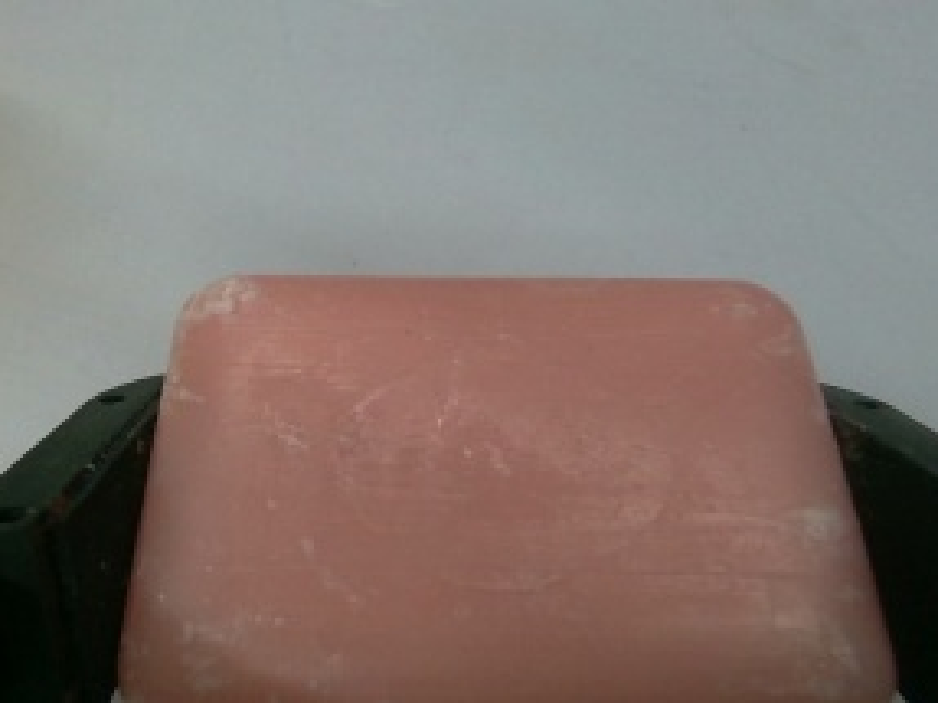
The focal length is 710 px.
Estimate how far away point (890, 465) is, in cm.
7.4
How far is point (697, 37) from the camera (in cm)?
14.7
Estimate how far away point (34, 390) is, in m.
0.110
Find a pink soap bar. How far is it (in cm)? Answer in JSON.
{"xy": [501, 534], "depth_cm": 6.9}
